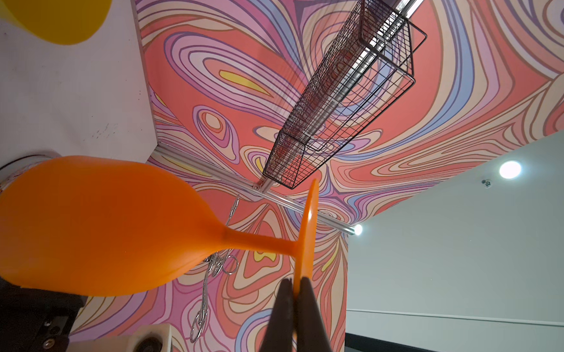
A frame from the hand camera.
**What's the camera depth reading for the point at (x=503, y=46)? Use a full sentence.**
The depth of the point at (x=503, y=46) is 37.6 centimeters.

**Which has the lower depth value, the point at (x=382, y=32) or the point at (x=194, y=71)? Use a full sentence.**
For the point at (x=382, y=32) versus the point at (x=194, y=71), closer to the camera is the point at (x=382, y=32).

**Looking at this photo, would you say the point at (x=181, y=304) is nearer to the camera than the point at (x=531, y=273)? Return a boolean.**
true

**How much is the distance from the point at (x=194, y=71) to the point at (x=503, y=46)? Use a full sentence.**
The actual distance between the point at (x=194, y=71) and the point at (x=503, y=46) is close to 66.9 centimeters.

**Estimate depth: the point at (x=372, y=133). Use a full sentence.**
From the viewpoint of this photo, the point at (x=372, y=133) is 61.8 centimeters away.

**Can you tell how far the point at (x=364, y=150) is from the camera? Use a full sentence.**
From the lens, the point at (x=364, y=150) is about 67.6 centimeters away.

